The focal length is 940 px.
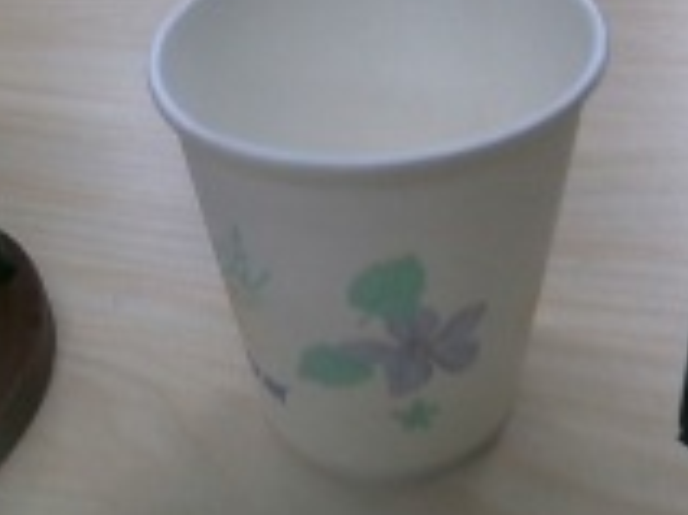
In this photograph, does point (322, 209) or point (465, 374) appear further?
point (465, 374)

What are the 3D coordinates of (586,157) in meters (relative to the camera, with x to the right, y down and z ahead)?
(0.063, -0.027, 0.256)

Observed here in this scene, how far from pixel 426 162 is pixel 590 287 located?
0.11 m

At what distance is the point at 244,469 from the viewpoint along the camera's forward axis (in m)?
0.18

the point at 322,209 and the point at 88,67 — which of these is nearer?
the point at 322,209

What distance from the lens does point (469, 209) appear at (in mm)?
131

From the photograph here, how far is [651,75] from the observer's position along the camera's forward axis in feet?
0.94

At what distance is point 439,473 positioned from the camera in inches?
7.13

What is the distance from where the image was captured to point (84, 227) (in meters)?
0.25

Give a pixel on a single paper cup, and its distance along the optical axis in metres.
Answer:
[378,196], 0.126 metres

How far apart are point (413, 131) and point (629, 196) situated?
7.7 cm

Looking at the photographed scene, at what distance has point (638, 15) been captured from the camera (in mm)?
316

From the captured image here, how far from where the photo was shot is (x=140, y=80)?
30.7 centimetres

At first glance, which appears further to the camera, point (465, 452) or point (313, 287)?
point (465, 452)

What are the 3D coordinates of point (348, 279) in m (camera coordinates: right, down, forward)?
(0.000, 0.003, 0.139)

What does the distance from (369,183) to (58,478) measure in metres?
0.10

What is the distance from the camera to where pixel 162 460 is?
18.6 centimetres
